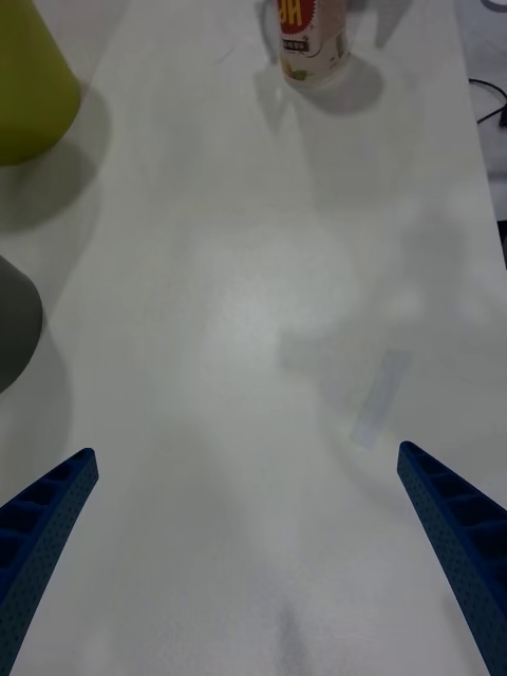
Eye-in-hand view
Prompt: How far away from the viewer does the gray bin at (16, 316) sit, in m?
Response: I'd estimate 0.378 m.

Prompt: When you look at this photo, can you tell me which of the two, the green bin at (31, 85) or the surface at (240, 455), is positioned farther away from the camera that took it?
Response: That would be the green bin at (31, 85).

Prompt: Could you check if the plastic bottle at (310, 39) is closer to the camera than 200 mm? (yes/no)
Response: no

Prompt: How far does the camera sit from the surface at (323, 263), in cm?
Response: I'd say 37.1 cm.

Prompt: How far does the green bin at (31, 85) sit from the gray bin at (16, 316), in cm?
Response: Roughly 25.1 cm in a straight line.

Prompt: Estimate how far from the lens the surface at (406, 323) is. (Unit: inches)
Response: It's 13.4 in away.

